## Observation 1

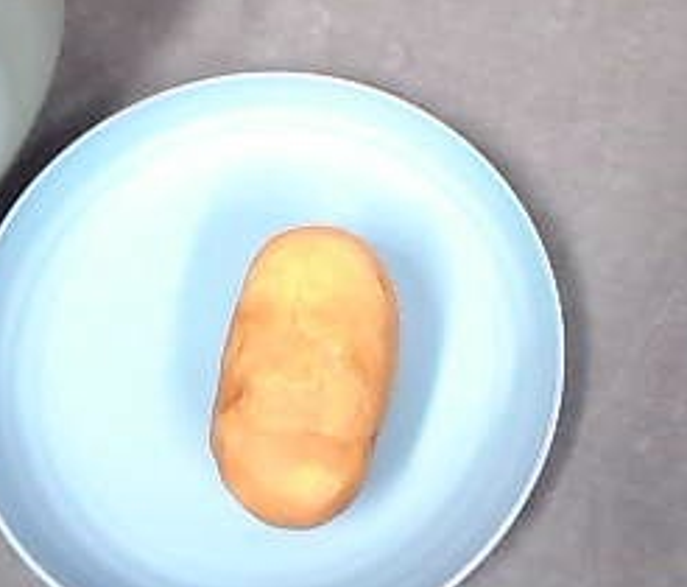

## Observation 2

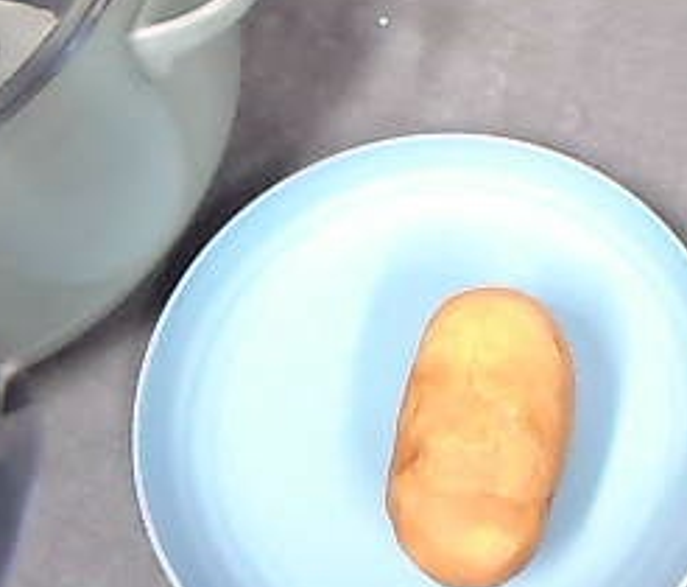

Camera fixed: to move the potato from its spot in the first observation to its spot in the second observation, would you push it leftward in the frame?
No.
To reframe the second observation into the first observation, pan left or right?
Right.
